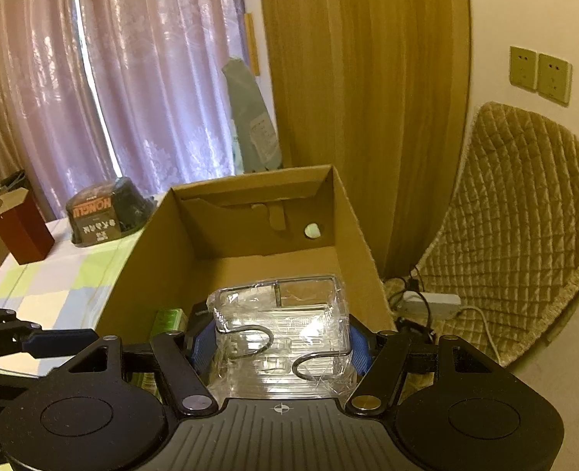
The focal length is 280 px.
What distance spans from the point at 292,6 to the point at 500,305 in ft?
2.404

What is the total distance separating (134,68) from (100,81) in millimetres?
191

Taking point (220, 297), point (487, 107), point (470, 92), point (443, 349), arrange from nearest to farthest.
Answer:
point (443, 349) < point (220, 297) < point (487, 107) < point (470, 92)

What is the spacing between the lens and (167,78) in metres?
1.143

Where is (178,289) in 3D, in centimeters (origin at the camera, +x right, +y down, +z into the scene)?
(-13.6, 6.5, 33.4)

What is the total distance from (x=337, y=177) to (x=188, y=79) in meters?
1.202

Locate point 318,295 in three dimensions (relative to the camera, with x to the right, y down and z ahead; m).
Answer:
(0.014, 0.029, 0.139)

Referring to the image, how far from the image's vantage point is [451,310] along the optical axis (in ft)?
2.018

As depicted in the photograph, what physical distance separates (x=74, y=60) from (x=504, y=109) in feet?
5.493

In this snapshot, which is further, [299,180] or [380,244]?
[380,244]

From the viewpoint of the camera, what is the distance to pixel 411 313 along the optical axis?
0.637 metres

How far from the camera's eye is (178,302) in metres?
0.326

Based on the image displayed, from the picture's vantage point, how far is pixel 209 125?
1315 mm

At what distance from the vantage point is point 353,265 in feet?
0.916

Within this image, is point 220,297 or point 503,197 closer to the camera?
point 220,297

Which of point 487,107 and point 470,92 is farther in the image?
point 470,92

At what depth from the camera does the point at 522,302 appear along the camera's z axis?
40.8 centimetres

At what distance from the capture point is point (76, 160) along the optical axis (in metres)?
1.234

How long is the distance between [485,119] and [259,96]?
1.551 feet

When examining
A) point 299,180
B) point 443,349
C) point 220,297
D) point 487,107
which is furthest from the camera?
point 487,107

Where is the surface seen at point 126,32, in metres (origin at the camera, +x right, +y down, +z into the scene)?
(-0.752, -0.977, 0.948)

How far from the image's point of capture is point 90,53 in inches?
36.83

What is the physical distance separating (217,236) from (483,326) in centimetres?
60.4
